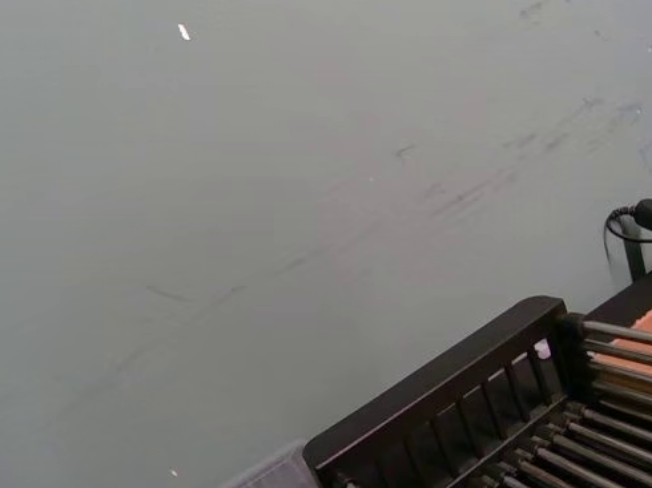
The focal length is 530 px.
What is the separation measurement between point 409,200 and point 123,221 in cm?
25.2

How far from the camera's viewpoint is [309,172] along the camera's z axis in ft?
1.49

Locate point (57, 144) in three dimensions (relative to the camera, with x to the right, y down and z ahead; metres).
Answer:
(-0.194, -0.072, 0.381)

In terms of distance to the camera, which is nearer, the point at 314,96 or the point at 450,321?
the point at 314,96

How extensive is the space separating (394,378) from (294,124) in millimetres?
269

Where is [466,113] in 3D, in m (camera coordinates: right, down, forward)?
(0.132, -0.122, 0.501)

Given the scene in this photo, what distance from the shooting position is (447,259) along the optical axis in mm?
527

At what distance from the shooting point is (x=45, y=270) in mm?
399

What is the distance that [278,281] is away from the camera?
18.29 inches

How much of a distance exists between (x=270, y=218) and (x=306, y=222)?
0.106ft

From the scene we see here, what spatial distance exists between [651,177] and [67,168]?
62.0 cm

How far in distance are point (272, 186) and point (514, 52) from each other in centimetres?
26.7

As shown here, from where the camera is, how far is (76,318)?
41.4 centimetres

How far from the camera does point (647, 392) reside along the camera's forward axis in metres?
0.37

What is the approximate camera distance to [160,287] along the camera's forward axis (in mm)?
430

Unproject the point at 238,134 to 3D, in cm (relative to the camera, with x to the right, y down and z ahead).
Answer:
(-6.9, -8.6, 42.2)

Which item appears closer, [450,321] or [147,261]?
[147,261]

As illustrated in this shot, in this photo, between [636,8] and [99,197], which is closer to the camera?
[99,197]

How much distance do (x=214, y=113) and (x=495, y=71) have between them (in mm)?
269

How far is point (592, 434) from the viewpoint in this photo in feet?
1.27

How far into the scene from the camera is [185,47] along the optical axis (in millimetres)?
387
